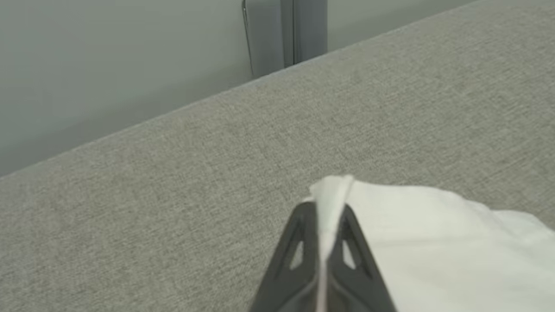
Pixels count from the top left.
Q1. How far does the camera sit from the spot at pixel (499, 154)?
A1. 17.5 cm

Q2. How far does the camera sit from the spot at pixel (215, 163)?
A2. 19.1 cm

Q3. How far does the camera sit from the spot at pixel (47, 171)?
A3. 20.0 cm

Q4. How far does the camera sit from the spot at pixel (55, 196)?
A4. 18.9 cm

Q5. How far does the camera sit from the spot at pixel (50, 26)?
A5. 40.5 cm

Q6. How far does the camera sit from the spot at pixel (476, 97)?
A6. 19.9 cm

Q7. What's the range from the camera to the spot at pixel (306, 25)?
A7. 53.1 cm

